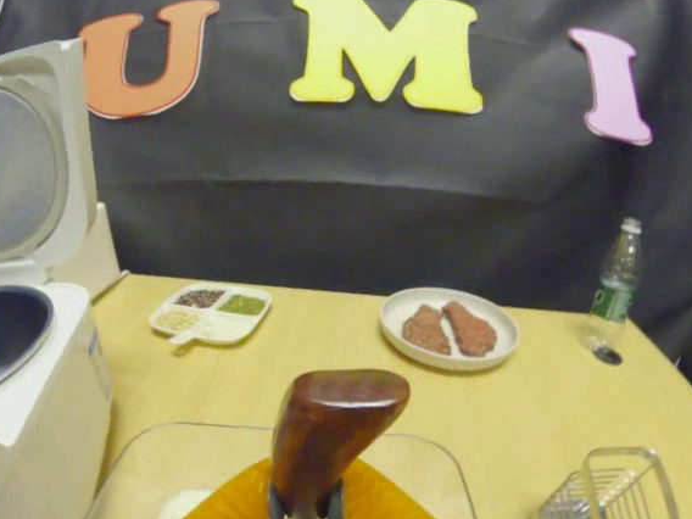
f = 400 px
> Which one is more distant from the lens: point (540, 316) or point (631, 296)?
point (540, 316)
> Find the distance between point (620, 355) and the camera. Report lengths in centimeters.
48.7
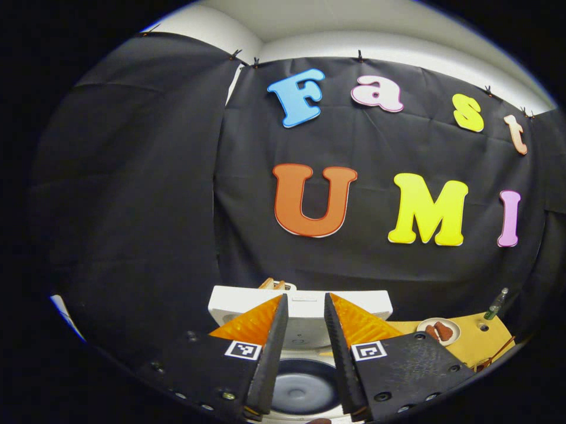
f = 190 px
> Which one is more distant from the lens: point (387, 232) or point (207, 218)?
point (207, 218)
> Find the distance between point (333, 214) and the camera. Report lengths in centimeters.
67.6
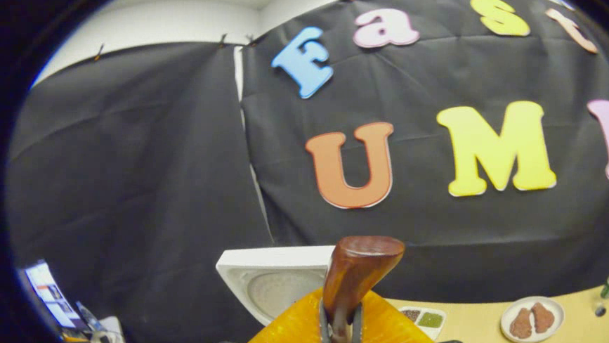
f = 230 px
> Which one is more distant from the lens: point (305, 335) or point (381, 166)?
point (381, 166)
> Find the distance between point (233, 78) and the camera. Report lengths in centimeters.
87.3
